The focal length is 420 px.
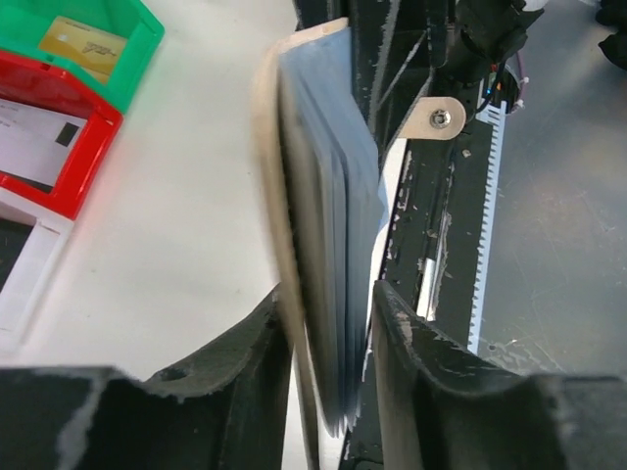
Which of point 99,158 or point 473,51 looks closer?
point 99,158

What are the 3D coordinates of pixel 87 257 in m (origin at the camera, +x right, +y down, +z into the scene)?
(-0.219, 0.021, 0.424)

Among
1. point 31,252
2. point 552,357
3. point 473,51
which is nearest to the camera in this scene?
point 31,252

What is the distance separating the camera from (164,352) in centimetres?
41.1

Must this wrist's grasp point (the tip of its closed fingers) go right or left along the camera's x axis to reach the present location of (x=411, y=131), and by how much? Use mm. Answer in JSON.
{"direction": "right", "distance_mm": 44}

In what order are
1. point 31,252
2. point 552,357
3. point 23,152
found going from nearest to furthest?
point 31,252 → point 23,152 → point 552,357

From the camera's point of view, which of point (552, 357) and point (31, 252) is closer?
point (31, 252)

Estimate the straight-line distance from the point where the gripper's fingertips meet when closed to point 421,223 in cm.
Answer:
37.9

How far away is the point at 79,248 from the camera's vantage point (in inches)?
16.73

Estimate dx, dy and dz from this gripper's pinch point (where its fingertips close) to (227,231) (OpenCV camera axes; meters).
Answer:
(-0.097, -0.023, 0.309)

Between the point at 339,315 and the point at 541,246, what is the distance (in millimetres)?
502

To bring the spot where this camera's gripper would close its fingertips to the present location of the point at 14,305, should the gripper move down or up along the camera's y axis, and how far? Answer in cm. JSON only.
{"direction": "down", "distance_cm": 4.0}

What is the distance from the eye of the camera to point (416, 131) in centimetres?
21.2

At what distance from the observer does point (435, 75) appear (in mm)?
569

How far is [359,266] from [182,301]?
13.59 inches

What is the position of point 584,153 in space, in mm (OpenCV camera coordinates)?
(396, -120, 593)

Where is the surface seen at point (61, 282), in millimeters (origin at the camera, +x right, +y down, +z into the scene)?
(-238, 45, 413)

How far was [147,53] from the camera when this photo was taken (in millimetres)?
470

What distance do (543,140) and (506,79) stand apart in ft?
0.34

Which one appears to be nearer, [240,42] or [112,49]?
[112,49]

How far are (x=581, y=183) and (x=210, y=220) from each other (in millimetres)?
505

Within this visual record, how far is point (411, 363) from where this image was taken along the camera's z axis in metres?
0.08

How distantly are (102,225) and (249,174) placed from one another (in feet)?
0.52

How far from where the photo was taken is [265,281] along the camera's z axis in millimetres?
451

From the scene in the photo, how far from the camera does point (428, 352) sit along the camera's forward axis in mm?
84

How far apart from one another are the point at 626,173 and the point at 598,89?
146 millimetres

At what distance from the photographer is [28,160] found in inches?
16.58
